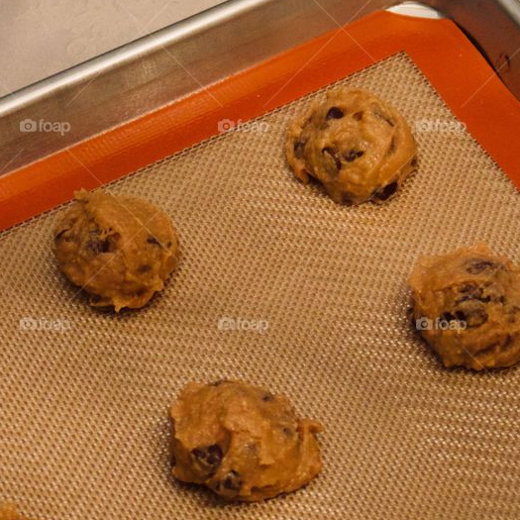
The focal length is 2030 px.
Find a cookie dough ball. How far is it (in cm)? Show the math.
Pixel: (243, 441)
Edges: (170, 418), (321, 466)
Size in the image = sqrt((321 - 170)^2 + (466 - 418)^2) = 158 px
Physical size ≈ 5.5 cm
Depth = focal length * physical size / size in the image = 2030 * 5.5 / 158 = 70.7 cm
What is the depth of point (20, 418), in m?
0.722
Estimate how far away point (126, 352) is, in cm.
73.6
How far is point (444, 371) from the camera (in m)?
0.730
